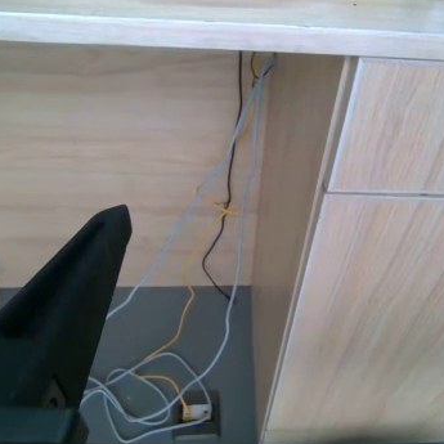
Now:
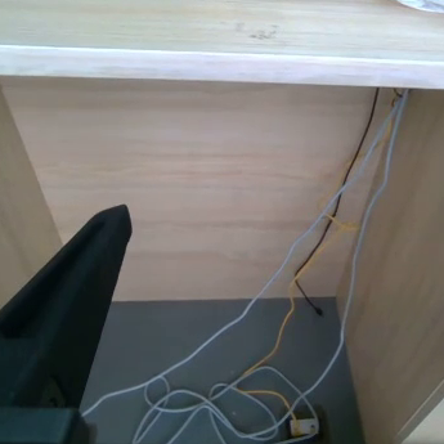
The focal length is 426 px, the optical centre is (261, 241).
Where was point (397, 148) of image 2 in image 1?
[265, 132]
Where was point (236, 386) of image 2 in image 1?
[134, 371]
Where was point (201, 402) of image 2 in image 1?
[96, 386]
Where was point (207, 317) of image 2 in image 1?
[117, 303]
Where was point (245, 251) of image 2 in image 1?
[147, 237]
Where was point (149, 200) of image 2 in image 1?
[39, 184]
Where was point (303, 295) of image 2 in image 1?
[211, 283]
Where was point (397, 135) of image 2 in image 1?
[265, 119]
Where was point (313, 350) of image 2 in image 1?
[218, 337]
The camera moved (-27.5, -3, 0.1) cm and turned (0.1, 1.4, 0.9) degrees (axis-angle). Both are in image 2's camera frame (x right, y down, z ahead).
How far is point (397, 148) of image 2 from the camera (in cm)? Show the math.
In image 1: (265, 132)
Lens distortion: small
Corrected for the turn = (265, 132) rotated by (-0.1, -1.4, -0.9) degrees = (253, 133)
Parallax in x = 253 - 397 = -144 px
Pixels from centre = 253 - 261 = -8 px
Depth = (focal length × move right - pixels from centre × move ahead) / parallax = (426 × (-27.5) - (-8) × 0.1) / (-144) = (-11715 - (-0.8)) / (-144) = -11714.2 / (-144) = 81.3 cm
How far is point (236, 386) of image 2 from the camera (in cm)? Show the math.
In image 1: (134, 371)
Lens distortion: small
Corrected for the turn = (134, 371) rotated by (-0.1, -1.4, -0.9) degrees = (125, 375)
Parallax in x = 125 - 236 = -111 px
Pixels from centre = 125 - 261 = -136 px
Depth = (focal length × move right - pixels from centre × move ahead) / parallax = (426 × (-27.5) - (-136) × 0.1) / (-111) = (-11715 - (-13.6)) / (-111) = -11701.4 / (-111) = 105.4 cm
